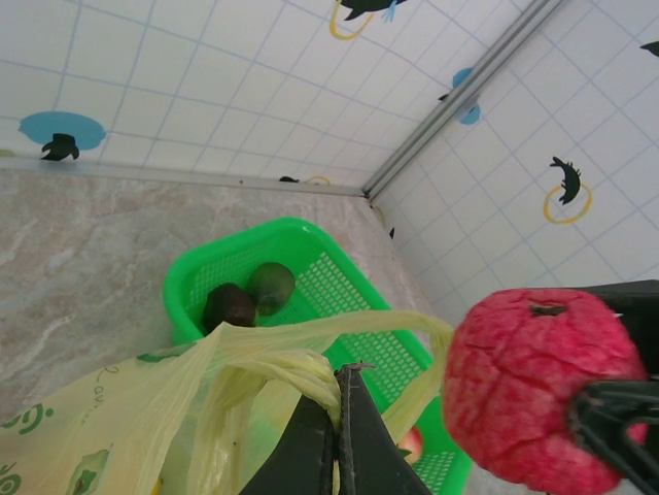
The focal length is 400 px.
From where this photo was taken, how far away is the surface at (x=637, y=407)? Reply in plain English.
The surface at (x=637, y=407) sits 11.0 centimeters from the camera.
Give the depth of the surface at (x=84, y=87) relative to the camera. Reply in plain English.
From the look of it, the surface at (x=84, y=87) is 46.3 centimeters from the camera.
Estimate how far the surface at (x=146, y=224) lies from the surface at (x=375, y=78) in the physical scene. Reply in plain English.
The estimated distance from the surface at (x=146, y=224) to the surface at (x=375, y=78) is 43.3 centimeters.
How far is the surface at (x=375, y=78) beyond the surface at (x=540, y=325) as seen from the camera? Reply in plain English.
From the viewpoint, the surface at (x=375, y=78) is farther than the surface at (x=540, y=325) by approximately 54.6 centimeters.
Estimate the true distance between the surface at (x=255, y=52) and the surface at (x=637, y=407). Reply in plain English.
Going straight from the surface at (x=255, y=52) to the surface at (x=637, y=407) covers 55.0 centimeters.
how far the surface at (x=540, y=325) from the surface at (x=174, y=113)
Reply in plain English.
Measured point to point, the surface at (x=540, y=325) and the surface at (x=174, y=113) are 54.9 centimeters apart.
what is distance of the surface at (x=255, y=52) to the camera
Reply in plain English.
The distance from the camera to the surface at (x=255, y=52) is 53.1 centimeters.
